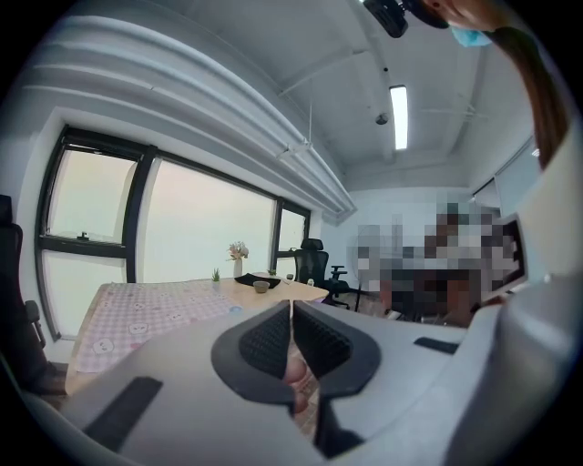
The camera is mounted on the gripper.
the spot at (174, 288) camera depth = 0.70 m
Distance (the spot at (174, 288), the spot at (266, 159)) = 1.52 m
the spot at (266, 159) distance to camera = 1.48 m
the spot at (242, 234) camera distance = 1.70 m
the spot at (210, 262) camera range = 1.37 m
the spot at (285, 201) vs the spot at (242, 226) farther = the spot at (285, 201)
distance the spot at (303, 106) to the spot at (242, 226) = 2.17 m
